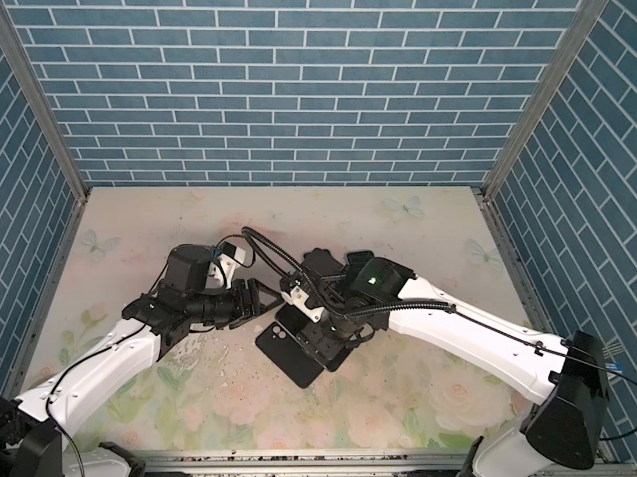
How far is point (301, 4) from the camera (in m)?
0.873
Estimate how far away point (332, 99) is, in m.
1.049
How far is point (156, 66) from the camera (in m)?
0.977
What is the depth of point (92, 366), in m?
0.500
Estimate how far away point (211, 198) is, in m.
1.224
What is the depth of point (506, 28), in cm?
91.3
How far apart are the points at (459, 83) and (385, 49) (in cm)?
21.0
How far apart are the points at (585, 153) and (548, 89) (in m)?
0.198
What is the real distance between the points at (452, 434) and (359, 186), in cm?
66.7
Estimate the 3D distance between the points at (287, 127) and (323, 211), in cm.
25.7
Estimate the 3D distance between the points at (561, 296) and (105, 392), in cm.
98.0
